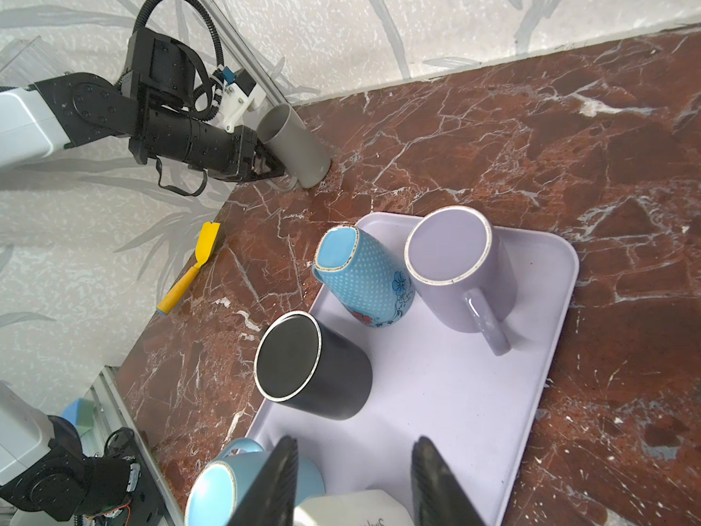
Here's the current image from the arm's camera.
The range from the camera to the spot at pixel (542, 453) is 23.8 cm.
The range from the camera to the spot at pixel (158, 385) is 54.9 cm.
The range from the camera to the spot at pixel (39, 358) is 61.1 cm.
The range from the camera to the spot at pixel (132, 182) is 67.1 cm.
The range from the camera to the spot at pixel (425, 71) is 58.7 cm.
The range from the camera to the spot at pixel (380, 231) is 43.5 cm.
